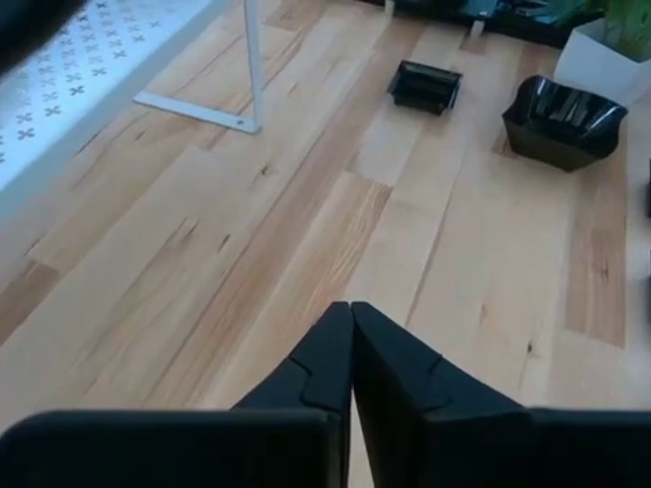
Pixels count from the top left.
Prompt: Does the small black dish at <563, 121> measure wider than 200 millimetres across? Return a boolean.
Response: False

